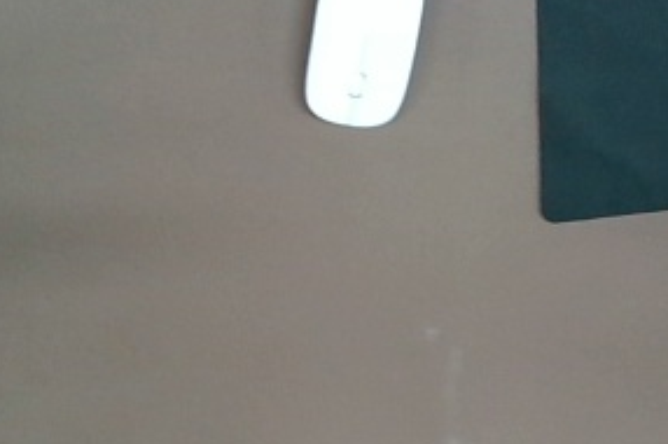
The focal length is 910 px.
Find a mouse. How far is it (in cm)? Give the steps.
Pixel: (370, 5)
Edges: (313, 19), (417, 36)
Size in pixels = √((417 - 313)² + (36 - 19)²) = 105 px
Physical size ≈ 5.9 cm
Distance from the camera = focal length · physical size / size in pixels = 910 · 5.9 / 105 = 51.1 cm
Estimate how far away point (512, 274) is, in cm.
59.0
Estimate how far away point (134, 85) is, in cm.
51.1
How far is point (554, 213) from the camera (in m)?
0.584
